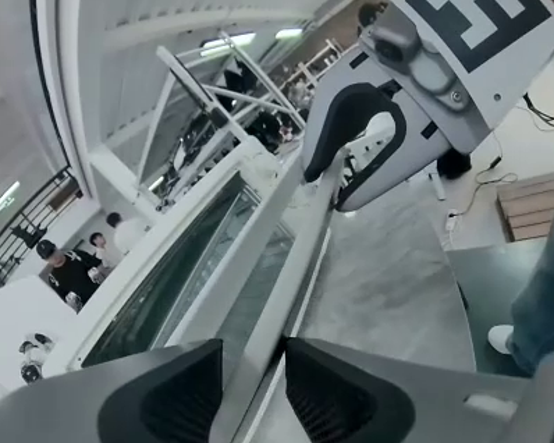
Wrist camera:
Q: Between the spot at pixel (146,94) and the bar at pixel (295,266), what's closest to the camera?
A: The bar at pixel (295,266).
Q: Of the spot at pixel (391,230) and the spot at pixel (164,297), which lies nearer to the camera?
A: I'd say the spot at pixel (164,297).
Q: Farther one, the spot at pixel (350,287) or the spot at pixel (423,301)?
A: That would be the spot at pixel (350,287).
Q: Would the spot at pixel (82,357) be more than 5 centimetres from the camera in this shot? (yes/no)
A: yes
Q: I'm wondering how far the bar at pixel (295,266) is from the spot at pixel (164,297).
A: I get 17.4 centimetres.
Q: How far back from the lens is the spot at pixel (408,337)?
A: That's 21.2 centimetres.
